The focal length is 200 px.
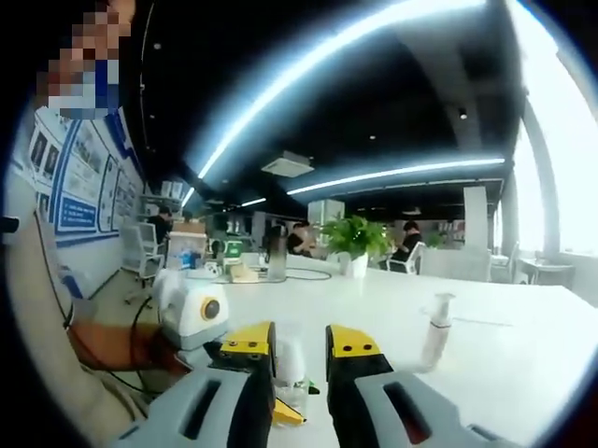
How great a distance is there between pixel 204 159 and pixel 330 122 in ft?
9.752

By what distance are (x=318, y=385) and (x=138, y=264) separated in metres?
2.406

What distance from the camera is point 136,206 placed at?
334.6cm

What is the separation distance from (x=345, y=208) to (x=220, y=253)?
17.564 ft

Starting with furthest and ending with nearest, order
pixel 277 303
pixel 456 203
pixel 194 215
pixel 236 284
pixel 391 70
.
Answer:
pixel 194 215
pixel 456 203
pixel 391 70
pixel 236 284
pixel 277 303

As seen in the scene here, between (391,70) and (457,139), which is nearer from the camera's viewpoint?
(391,70)

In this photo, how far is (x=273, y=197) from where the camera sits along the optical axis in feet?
18.710

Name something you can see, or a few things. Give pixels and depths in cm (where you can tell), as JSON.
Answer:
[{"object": "green plant", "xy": [356, 237], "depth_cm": 92.8}, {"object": "small clear bottle", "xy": [436, 335]}, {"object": "cover", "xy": [291, 359], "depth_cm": 13.5}]

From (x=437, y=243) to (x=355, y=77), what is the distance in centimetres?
481.9

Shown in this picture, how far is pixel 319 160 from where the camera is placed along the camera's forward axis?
3.856 metres

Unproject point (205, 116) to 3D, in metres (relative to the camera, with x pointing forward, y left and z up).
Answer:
(2.534, 1.667, 1.880)

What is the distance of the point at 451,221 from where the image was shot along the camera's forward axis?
4513 mm

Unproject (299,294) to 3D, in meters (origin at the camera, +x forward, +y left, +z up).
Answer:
(0.651, 0.026, -0.215)

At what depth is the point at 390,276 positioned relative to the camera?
1040mm

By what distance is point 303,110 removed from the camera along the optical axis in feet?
8.087

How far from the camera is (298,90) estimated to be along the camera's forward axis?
2064mm

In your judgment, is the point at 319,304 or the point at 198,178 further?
the point at 198,178

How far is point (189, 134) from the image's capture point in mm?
2988
